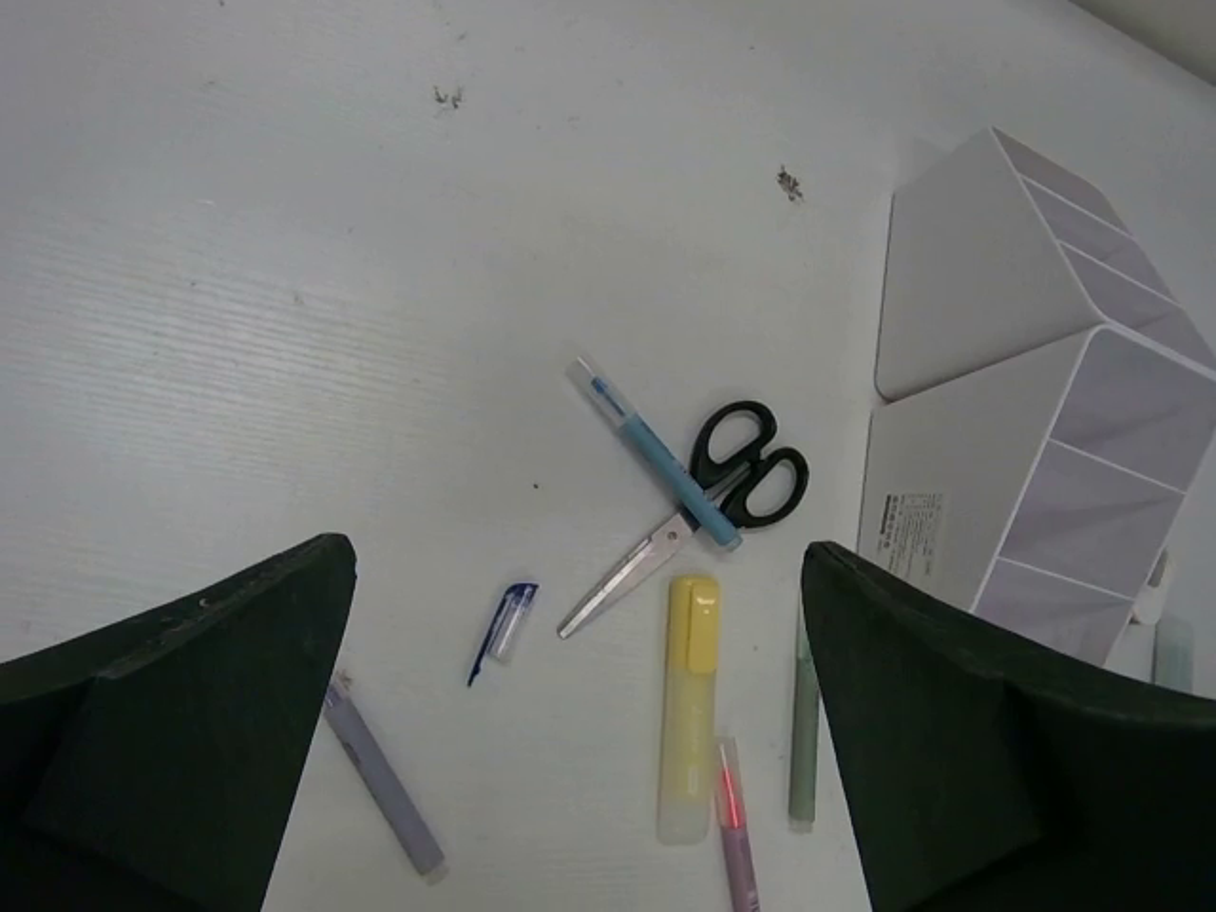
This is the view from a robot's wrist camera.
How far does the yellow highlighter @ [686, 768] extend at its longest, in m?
about 0.121 m

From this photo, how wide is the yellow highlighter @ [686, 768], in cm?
about 2.2 cm

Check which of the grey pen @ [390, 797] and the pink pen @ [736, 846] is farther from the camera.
the pink pen

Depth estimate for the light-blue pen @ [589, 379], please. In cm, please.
about 35.8 cm

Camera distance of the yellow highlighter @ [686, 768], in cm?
about 33.4 cm

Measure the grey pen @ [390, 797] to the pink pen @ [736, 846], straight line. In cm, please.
about 16.0 cm

